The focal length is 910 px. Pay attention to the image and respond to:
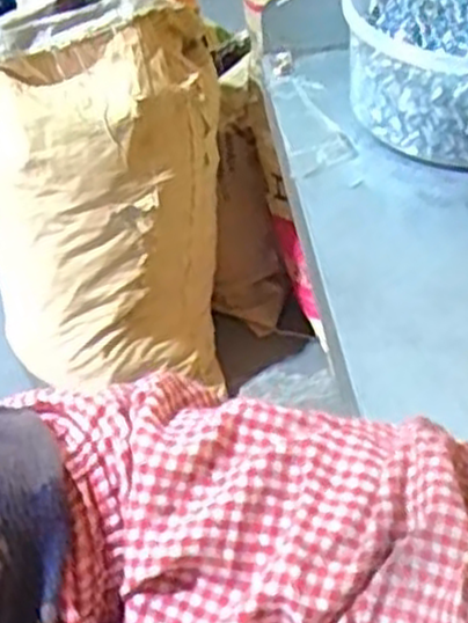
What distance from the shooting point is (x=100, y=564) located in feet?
0.860

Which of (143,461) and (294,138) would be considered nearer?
(143,461)

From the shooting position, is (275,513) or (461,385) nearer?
(275,513)

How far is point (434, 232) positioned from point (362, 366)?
0.334 ft

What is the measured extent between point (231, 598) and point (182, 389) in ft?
0.244

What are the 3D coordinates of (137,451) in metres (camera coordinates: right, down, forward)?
(-0.028, 0.040, 0.265)

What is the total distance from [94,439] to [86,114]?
94.7 centimetres

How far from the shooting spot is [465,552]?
23.2 centimetres

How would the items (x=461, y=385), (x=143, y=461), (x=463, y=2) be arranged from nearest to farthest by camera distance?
(x=143, y=461)
(x=461, y=385)
(x=463, y=2)

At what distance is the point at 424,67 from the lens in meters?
0.480

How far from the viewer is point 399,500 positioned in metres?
0.251

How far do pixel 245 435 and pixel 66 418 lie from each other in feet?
0.189

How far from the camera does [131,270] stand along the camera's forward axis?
1265mm

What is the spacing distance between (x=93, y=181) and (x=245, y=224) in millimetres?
476

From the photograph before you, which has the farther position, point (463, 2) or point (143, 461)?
point (463, 2)

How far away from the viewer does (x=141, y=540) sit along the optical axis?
0.257m

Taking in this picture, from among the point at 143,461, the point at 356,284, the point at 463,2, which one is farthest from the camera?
the point at 463,2

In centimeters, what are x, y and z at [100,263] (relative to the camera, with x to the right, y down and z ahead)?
(-18.3, -6.6, 125.2)

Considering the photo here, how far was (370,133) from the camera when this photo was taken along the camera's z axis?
0.511 metres

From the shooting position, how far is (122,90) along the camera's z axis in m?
1.159

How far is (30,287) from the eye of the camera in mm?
1319

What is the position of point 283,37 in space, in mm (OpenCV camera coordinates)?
(32, -178, 585)

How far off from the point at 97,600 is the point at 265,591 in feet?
0.169
